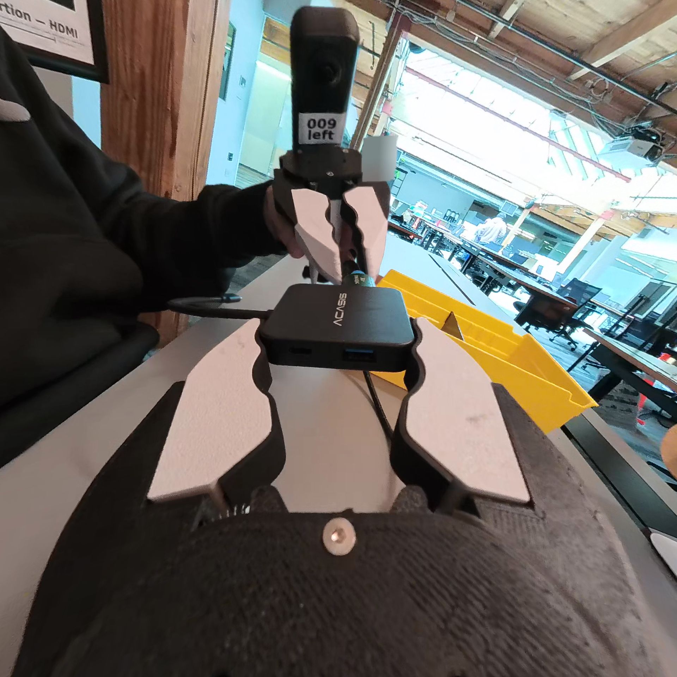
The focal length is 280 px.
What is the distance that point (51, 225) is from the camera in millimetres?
251

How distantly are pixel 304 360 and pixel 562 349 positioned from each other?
223.85 inches

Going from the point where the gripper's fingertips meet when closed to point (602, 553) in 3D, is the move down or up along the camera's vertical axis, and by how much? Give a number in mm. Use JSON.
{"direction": "down", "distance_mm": 47}

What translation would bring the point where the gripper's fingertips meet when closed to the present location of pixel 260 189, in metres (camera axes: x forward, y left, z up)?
(0.156, 0.083, 0.150)

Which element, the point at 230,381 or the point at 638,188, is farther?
the point at 638,188

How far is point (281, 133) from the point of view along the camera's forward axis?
482.0 centimetres

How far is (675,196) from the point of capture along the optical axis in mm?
4690

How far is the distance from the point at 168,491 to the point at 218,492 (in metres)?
0.01

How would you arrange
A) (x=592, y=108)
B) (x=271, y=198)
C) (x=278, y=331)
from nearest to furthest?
(x=278, y=331) < (x=271, y=198) < (x=592, y=108)

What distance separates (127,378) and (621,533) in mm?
536

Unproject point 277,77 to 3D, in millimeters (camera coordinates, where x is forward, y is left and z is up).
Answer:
(4407, 944, 4057)

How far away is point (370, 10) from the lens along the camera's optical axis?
386.6cm

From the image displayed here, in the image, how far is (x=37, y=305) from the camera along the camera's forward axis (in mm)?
187

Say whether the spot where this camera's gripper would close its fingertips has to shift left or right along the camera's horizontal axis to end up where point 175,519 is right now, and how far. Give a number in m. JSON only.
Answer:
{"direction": "left", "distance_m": 0.032}

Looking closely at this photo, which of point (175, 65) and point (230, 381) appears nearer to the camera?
point (230, 381)

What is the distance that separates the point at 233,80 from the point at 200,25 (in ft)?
15.30

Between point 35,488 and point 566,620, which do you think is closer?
point 566,620

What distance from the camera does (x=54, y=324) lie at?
19.9 cm

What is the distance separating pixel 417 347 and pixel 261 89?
6.00m

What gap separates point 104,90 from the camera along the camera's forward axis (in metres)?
0.61

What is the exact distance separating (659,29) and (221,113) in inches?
192.90

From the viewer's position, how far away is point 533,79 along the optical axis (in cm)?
398.3

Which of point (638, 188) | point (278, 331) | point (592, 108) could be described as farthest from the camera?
point (638, 188)

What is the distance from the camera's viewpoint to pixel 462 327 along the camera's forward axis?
1.737 ft

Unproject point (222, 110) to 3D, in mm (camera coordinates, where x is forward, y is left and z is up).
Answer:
(4029, 1643, 3234)

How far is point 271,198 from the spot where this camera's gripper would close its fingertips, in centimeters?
20.3

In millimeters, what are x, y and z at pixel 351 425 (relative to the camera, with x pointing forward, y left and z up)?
(297, -14, -90)
